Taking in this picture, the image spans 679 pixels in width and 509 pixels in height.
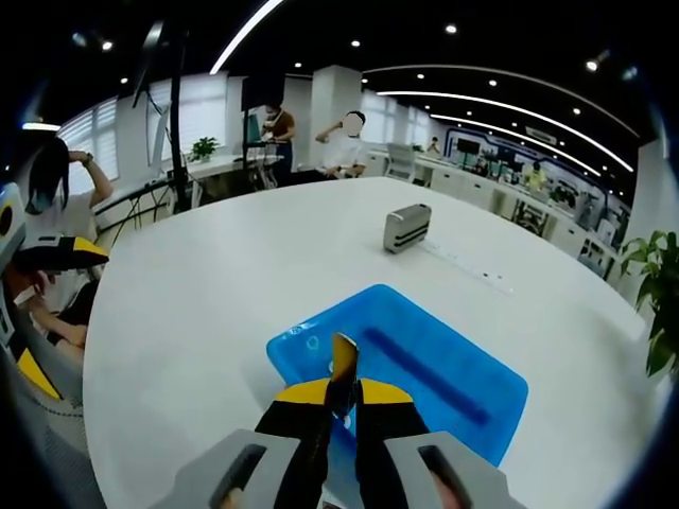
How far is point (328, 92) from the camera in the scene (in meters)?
2.68

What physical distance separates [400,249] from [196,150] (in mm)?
2973

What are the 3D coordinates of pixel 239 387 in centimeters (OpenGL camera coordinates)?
(-8.8, -10.1, -15.9)

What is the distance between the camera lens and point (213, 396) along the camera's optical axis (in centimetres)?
14.7

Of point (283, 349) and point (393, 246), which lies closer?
point (283, 349)

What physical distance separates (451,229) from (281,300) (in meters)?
0.44

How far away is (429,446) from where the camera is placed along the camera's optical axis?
0.05 meters

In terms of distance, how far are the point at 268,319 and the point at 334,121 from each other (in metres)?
3.62

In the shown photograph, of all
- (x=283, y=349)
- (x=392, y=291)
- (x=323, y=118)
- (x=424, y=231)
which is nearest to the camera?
(x=283, y=349)

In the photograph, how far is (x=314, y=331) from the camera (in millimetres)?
168

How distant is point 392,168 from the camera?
8.329 feet

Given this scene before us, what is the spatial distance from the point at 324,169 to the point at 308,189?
1.44 metres

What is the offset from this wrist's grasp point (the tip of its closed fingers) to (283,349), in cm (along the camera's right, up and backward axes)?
(-4.4, 0.7, -2.0)

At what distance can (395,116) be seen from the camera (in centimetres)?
436.5

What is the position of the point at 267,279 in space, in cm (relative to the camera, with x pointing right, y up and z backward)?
(-10.0, -1.3, -29.0)

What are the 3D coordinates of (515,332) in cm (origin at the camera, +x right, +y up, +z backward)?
(23.0, -8.3, -22.4)

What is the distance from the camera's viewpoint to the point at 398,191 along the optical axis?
0.79m

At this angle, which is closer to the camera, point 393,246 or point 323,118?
point 393,246

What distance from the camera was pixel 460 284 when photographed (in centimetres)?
30.8

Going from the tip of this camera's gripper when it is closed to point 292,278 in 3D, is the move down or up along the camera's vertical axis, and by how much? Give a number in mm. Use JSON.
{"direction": "up", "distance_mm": 51}

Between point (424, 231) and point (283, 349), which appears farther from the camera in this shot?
point (424, 231)

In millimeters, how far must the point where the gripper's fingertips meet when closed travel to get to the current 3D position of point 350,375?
45

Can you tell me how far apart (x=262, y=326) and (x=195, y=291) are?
0.398 ft

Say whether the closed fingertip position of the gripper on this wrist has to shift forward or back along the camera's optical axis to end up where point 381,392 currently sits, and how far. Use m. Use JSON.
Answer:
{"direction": "back", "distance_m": 0.042}

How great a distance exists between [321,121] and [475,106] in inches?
141.51

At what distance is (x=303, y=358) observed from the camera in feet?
0.55

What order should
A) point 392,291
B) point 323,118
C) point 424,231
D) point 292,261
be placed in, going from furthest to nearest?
1. point 323,118
2. point 424,231
3. point 292,261
4. point 392,291
